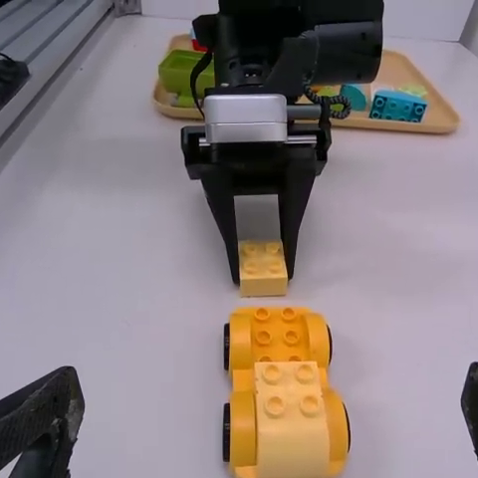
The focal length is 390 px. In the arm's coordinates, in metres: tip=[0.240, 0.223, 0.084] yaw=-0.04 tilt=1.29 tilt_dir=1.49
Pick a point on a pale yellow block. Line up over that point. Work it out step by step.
Pale yellow block: at (293, 435)
Going straight down, the gripper lands: below the picture
Gap right in the picture ≈ 0.018 m
Gap up in the picture ≈ 0.024 m
Picture right, in the arm's axes = (cos(yaw), sin(yaw)) = (cos(-0.04), sin(-0.04)) = (0.999, -0.040)
Picture up, in the arm's axes = (-sin(yaw), cos(yaw)) = (0.040, 0.999)
Move = gap right × picture right + gap up × picture up = 0.018 × (0.999, -0.040) + 0.024 × (0.040, 0.999) = (0.019, 0.023) m
Goal = tip + move = (0.240, 0.223) + (0.019, 0.023) = (0.259, 0.246) m
Length of the move = √(0.019² + 0.023²) = 0.030 m
Lined up before the move (within 0.02 m)? 0.030 ≥ 0.02, so no
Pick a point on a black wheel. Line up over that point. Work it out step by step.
Black wheel: at (226, 407)
Going straight down, the gripper lands: below the picture
Gap right in the picture ≈ -0.012 m
Gap up in the picture ≈ 0.040 m
Picture right, in the arm's axes = (cos(yaw), sin(yaw)) = (cos(-0.04), sin(-0.04)) = (0.999, -0.040)
Picture up, in the arm's axes = (-sin(yaw), cos(yaw)) = (0.040, 0.999)
Move = gap right × picture right + gap up × picture up = -0.012 × (0.999, -0.040) + 0.040 × (0.040, 0.999) = (-0.010, 0.040) m
Goal = tip + move = (0.240, 0.223) + (-0.010, 0.040) = (0.230, 0.263) m
Length of the move = √((-0.010)² + 0.040²) = 0.041 m
Lined up before the move (within 0.02 m)? 0.041 ≥ 0.02, so no
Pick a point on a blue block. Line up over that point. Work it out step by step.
Blue block: at (390, 105)
Going straight down, the gripper lands: below the picture
Gap right in the picture ≈ 0.152 m
Gap up in the picture ≈ 0.406 m
Picture right, in the arm's axes = (cos(yaw), sin(yaw)) = (cos(-0.04), sin(-0.04)) = (0.999, -0.040)
Picture up, in the arm's axes = (-sin(yaw), cos(yaw)) = (0.040, 0.999)
Move = gap right × picture right + gap up × picture up = 0.152 × (0.999, -0.040) + 0.406 × (0.040, 0.999) = (0.168, 0.400) m
Goal = tip + move = (0.240, 0.223) + (0.168, 0.400) = (0.408, 0.623) m
Length of the move = √(0.168² + 0.400²) = 0.434 m
Lined up before the move (within 0.02 m)? 0.434 ≥ 0.02, so no
